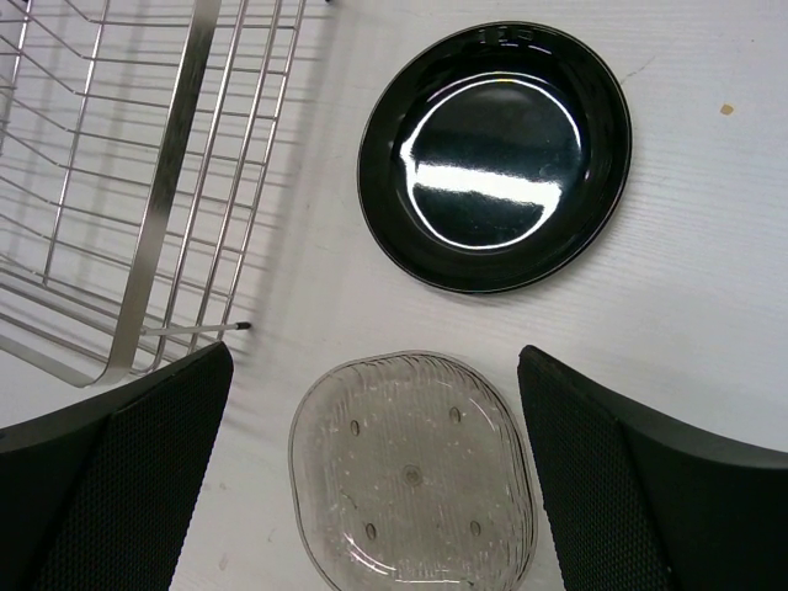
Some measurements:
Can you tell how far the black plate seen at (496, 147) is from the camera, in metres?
about 0.268 metres
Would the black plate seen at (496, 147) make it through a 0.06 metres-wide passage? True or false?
false
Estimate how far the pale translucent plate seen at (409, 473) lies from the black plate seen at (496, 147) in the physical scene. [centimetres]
about 19.5 centimetres
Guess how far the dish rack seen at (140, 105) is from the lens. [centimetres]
about 39.9 centimetres
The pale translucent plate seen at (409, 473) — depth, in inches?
about 11.3 inches
